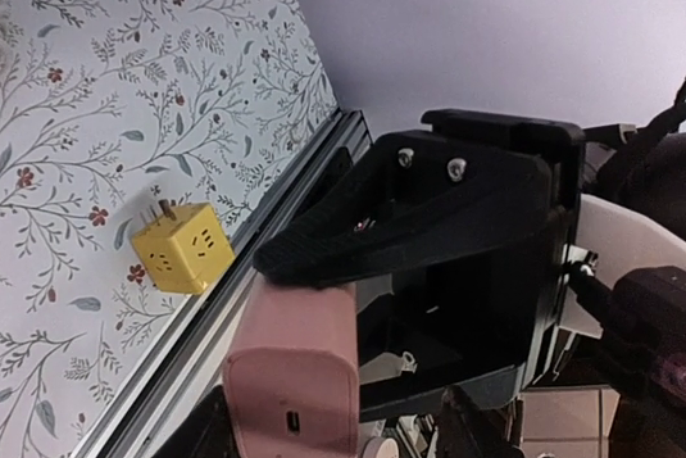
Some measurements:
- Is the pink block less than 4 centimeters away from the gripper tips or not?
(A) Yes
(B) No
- (A) Yes
